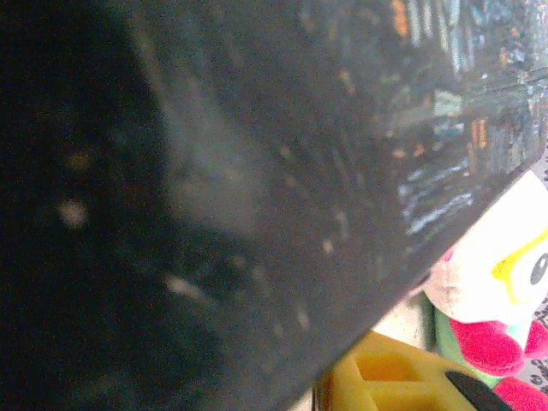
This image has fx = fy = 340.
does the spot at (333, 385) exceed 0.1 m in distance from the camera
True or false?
false
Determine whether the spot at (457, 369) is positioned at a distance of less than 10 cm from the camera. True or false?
true
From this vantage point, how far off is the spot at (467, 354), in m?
0.218 m
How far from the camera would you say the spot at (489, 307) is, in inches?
7.8 in
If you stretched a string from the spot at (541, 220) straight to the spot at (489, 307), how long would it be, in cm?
5.8 cm
